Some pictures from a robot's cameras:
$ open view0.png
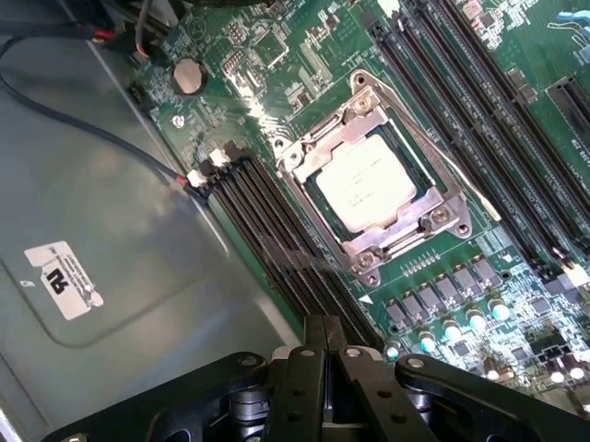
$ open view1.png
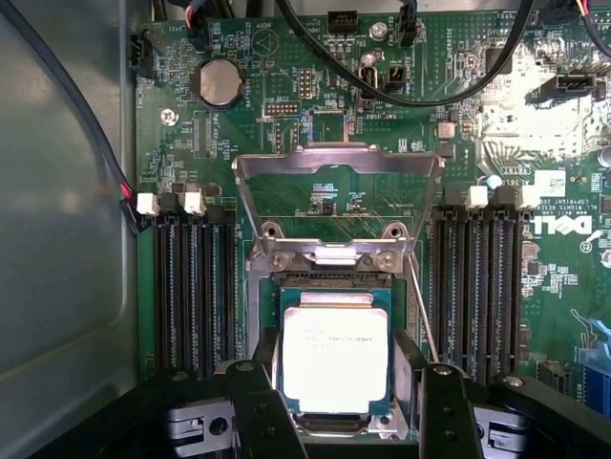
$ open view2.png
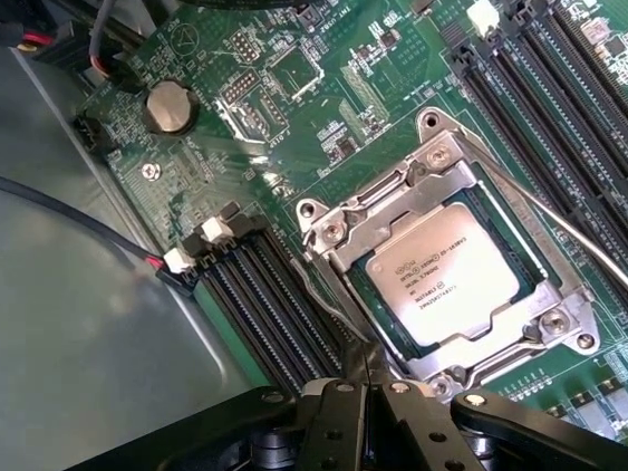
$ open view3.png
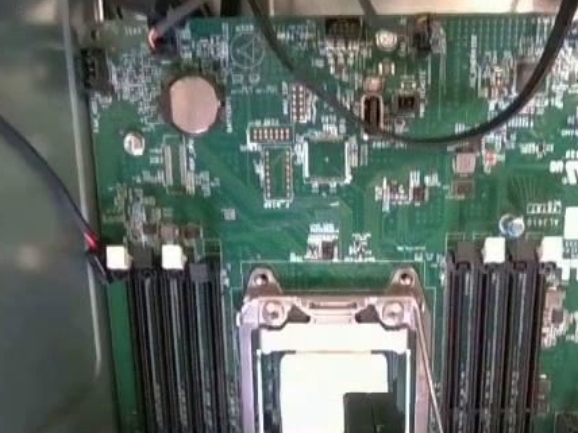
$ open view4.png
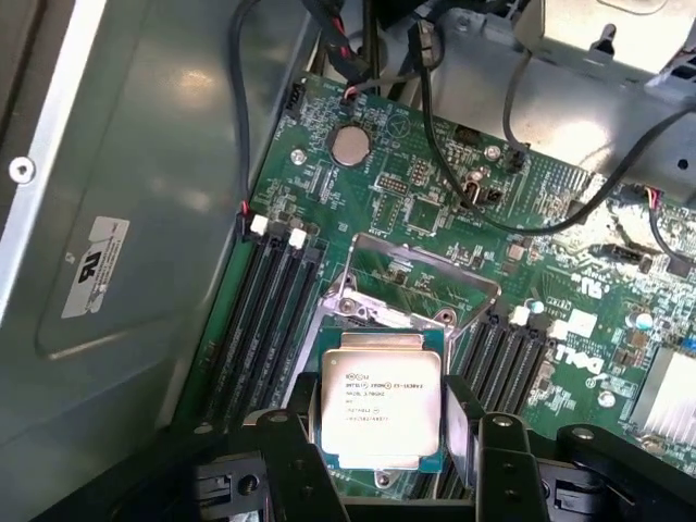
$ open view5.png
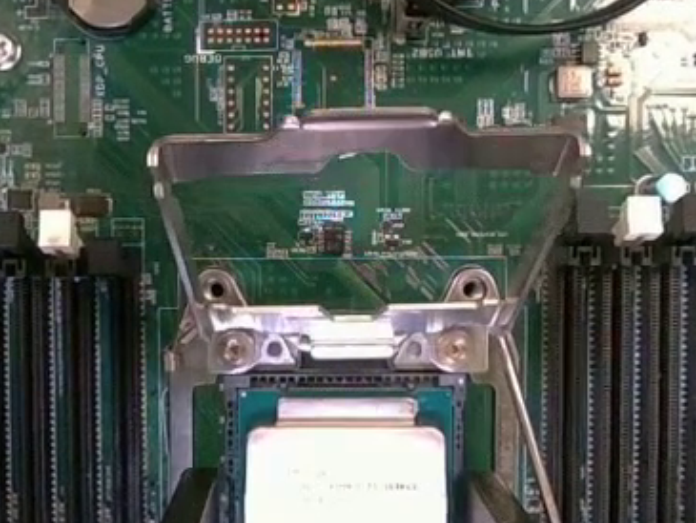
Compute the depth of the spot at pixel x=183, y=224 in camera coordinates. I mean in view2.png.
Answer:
18.6 centimeters
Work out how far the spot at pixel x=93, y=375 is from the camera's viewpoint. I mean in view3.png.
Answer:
21.0 centimeters
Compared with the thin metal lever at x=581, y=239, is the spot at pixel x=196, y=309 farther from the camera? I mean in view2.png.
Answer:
yep
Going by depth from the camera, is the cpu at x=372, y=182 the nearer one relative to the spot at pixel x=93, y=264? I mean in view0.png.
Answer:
nope
